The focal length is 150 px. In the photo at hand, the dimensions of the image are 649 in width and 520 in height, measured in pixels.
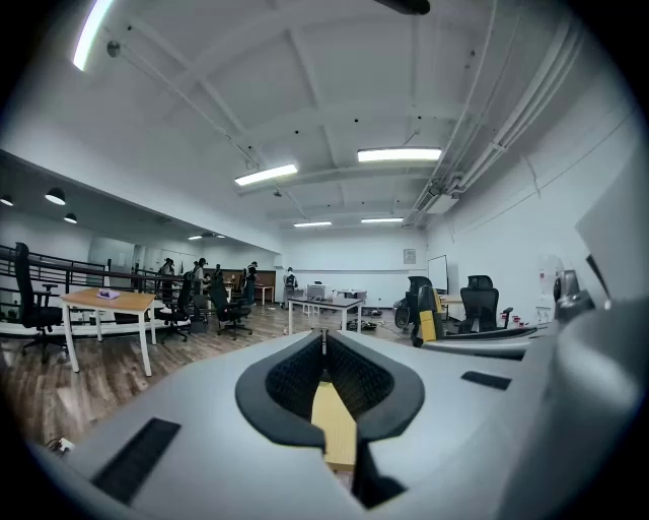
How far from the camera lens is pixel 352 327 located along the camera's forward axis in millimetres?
3117

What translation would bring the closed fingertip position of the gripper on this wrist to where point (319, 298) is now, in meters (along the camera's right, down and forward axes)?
(-0.080, 0.639, 2.515)

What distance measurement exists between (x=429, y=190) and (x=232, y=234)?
4.849 meters

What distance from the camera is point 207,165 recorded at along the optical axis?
2.552m

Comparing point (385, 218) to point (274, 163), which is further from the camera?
point (385, 218)

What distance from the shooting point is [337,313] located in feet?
15.643

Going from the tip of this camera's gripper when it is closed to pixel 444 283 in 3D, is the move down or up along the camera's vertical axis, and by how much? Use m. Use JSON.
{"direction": "down", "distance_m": 0.578}

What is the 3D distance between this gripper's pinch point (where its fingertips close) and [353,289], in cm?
530.8

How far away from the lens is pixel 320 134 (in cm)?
228.2

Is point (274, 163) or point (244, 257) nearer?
point (274, 163)

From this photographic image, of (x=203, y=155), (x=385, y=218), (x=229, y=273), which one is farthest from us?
(x=229, y=273)

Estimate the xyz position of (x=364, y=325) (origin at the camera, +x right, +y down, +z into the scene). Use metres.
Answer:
(0.893, 1.478, 3.163)

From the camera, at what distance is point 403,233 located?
17.272 ft

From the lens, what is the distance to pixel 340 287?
5568 millimetres

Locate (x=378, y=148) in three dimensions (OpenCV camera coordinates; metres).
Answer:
(0.716, -1.438, 1.696)

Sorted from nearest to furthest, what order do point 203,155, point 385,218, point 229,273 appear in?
1. point 203,155
2. point 385,218
3. point 229,273

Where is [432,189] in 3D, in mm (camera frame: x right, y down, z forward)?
(2365, -1509, 2772)

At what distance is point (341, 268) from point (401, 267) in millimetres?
2176

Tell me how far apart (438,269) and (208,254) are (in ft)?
27.594

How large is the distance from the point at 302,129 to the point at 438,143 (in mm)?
2517

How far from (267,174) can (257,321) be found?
10.574 feet

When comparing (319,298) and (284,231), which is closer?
(319,298)

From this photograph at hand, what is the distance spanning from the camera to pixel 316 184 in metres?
3.641

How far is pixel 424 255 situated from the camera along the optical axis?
16.451ft

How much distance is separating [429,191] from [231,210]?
4.783 metres

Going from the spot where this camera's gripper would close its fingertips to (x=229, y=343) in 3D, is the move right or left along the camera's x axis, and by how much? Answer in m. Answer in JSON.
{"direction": "left", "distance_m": 1.499}

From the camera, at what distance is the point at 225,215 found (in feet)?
11.140
